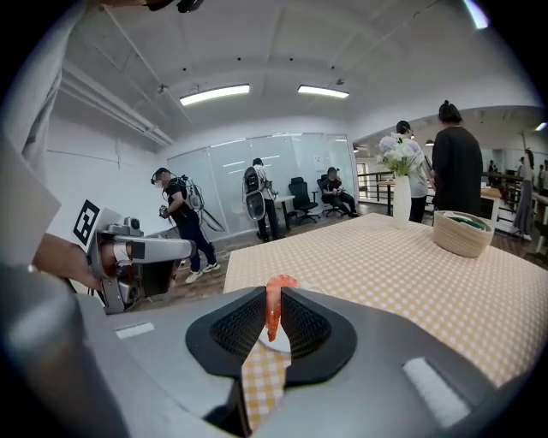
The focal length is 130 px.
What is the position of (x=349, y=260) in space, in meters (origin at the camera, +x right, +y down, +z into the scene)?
(0.211, 0.111, 0.324)

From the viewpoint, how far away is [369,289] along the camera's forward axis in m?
0.213

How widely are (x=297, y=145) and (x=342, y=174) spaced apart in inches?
67.19

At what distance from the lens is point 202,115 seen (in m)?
2.427

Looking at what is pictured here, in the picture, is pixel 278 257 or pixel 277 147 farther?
pixel 277 147

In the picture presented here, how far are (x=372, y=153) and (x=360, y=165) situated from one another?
0.996 meters

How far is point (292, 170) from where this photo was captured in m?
3.229

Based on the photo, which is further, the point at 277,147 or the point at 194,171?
the point at 277,147

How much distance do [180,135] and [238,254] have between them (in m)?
3.636

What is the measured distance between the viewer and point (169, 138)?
2.173 meters

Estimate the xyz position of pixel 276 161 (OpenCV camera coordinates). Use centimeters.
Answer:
(6.7, -151.7, 309.3)

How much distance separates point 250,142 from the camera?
2.854 m

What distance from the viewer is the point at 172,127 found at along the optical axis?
229.0 cm

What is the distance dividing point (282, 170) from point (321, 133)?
5.659ft

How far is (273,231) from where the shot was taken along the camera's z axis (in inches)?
93.70

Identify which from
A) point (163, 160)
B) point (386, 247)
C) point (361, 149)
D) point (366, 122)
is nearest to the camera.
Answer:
point (386, 247)

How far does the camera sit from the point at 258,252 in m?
0.480

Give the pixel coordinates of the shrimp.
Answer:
(272, 312)
